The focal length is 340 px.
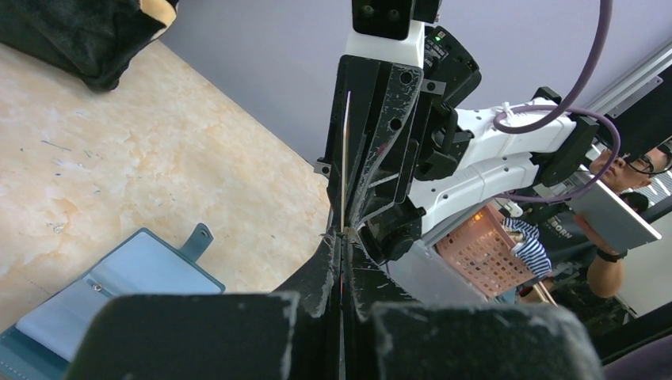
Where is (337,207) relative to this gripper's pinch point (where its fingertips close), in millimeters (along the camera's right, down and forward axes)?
(-3, -9, 54)

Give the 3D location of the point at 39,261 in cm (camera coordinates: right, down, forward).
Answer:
(-23.3, 5.5, 26.0)

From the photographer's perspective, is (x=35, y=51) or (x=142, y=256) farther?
(x=35, y=51)

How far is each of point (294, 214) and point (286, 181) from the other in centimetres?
8.0

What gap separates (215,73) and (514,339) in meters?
0.787

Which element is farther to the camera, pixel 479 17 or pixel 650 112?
pixel 650 112

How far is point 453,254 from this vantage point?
2.927 feet

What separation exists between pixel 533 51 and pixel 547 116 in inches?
14.08

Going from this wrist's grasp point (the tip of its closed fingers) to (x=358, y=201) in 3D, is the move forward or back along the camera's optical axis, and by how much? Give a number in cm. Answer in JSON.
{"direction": "forward", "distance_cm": 5.4}

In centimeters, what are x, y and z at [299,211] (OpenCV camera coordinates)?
(-7.1, 3.7, 57.8)

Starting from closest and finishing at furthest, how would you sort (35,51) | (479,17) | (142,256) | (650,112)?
(142,256)
(35,51)
(479,17)
(650,112)

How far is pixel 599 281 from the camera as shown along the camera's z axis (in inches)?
43.69

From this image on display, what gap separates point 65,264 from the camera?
0.272 m

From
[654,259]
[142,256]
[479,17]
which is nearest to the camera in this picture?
[142,256]

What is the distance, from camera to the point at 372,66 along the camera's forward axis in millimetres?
233

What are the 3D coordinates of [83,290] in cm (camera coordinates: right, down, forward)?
(-19.6, 7.6, 25.6)

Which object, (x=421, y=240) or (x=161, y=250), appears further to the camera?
(x=421, y=240)

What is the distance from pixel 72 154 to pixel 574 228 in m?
1.567

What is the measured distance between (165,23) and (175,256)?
30.1 centimetres

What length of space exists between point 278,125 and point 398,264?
1.319 ft

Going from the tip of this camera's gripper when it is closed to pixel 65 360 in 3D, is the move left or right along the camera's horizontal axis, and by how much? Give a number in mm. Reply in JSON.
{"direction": "left", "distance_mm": 178}

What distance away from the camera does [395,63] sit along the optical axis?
23.2cm

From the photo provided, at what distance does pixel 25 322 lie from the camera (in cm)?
20.9

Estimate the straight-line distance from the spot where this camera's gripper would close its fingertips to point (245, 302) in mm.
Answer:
117

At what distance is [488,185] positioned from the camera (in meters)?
0.494

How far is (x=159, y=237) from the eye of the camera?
0.351m

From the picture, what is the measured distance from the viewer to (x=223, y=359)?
2.9 centimetres
